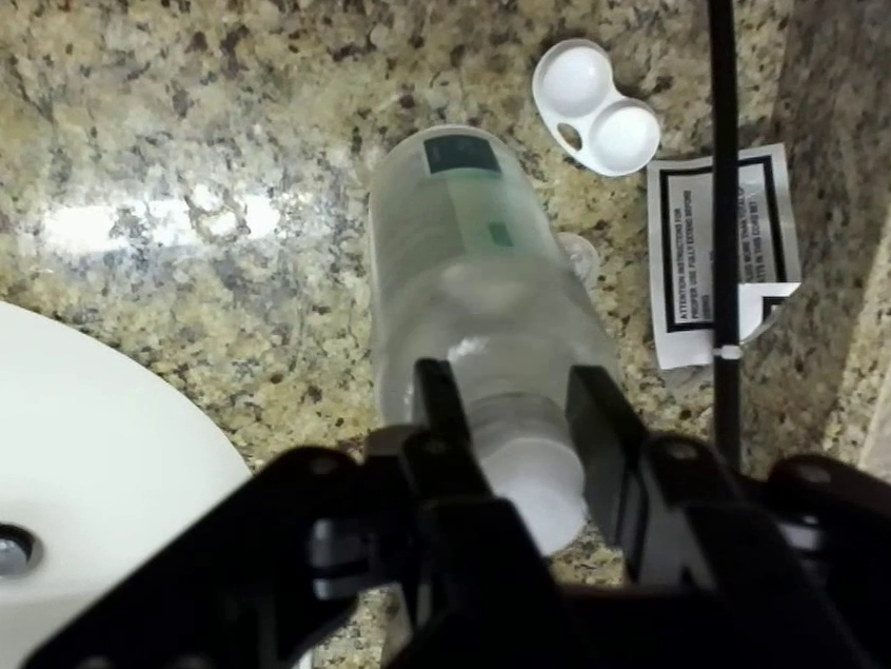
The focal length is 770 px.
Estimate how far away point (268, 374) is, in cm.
36.0
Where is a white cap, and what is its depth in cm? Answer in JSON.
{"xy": [518, 424], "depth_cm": 16.1}
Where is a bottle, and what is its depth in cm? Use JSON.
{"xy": [480, 305], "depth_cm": 19.1}
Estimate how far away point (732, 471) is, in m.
0.124
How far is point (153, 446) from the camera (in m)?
0.377
